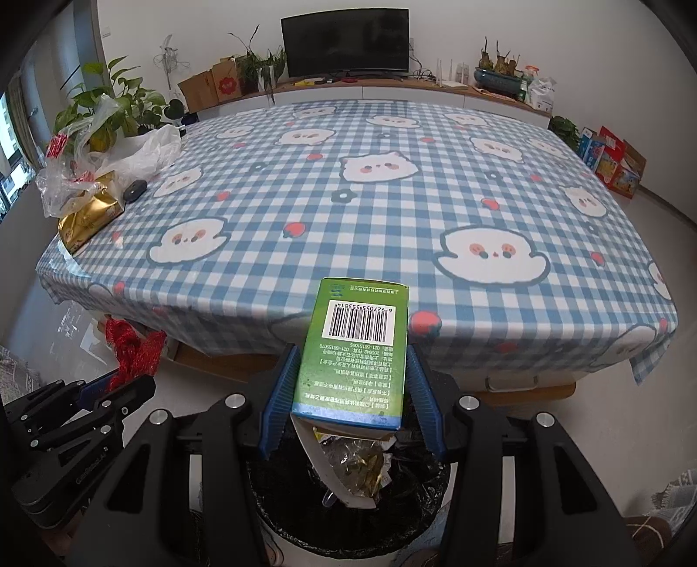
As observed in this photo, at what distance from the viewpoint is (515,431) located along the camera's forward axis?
0.061m

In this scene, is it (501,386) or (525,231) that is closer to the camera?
(525,231)

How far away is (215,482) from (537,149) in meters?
0.621

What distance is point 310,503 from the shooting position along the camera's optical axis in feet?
1.166

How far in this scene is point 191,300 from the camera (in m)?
0.218

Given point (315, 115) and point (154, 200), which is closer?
point (154, 200)

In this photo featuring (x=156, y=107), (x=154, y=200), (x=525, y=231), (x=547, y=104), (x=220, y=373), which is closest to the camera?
(x=525, y=231)

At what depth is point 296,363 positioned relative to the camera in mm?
112

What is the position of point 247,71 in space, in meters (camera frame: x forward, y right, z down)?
(1.131, -0.646, -1.265)

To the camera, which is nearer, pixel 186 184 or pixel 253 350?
pixel 253 350

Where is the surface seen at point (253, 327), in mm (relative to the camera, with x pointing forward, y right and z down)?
(226, -91, 39)

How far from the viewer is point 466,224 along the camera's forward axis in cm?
25.9

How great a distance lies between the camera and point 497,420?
0.063 meters

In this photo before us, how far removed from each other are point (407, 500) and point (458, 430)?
0.343 m

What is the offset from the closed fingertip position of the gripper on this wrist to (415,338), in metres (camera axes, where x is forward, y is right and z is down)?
(0.071, 0.045, 0.005)

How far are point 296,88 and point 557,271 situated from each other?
1587mm

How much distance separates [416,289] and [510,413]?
1.852 feet

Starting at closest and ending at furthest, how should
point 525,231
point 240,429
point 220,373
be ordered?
point 240,429
point 525,231
point 220,373

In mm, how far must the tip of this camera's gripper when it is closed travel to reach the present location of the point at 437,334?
90

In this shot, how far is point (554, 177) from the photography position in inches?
13.11

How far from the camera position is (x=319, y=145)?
387 millimetres

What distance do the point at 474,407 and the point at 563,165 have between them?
543 millimetres

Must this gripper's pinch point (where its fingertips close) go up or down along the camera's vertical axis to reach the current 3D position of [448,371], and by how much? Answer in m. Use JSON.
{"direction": "down", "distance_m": 0.053}

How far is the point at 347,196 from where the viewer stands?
29.2cm

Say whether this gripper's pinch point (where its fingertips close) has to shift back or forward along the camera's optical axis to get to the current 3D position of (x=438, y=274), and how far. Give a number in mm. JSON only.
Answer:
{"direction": "forward", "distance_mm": 92}

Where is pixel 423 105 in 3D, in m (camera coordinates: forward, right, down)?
(0.527, 0.162, -0.428)

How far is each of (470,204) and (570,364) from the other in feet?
0.723
